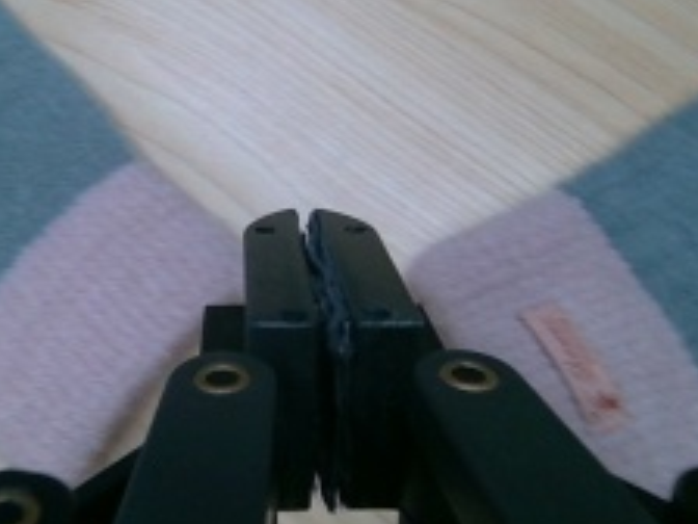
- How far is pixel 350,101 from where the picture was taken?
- 0.215 meters or so.
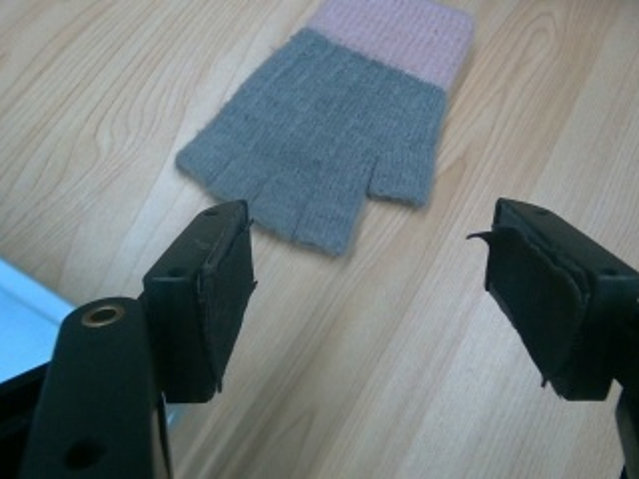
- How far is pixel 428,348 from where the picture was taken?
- 0.189 meters or so.
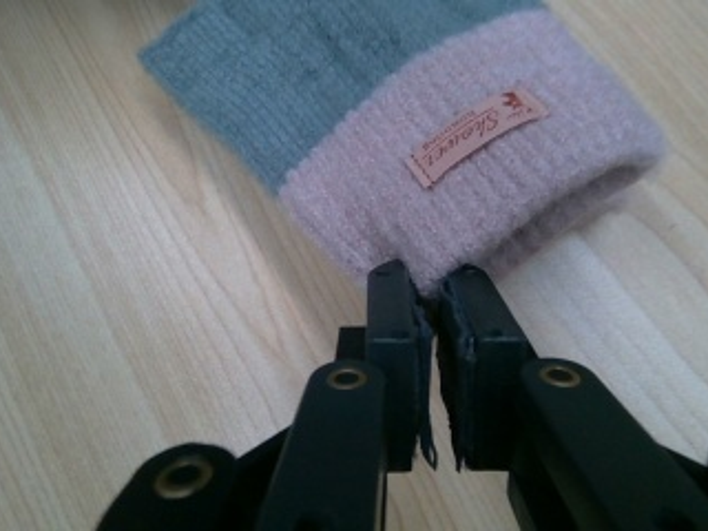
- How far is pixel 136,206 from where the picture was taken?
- 0.150 meters or so.
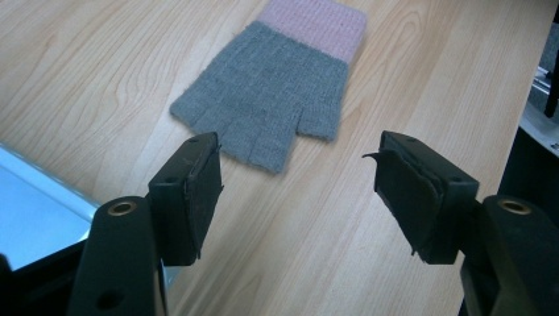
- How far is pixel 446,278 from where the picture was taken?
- 0.192 meters or so.
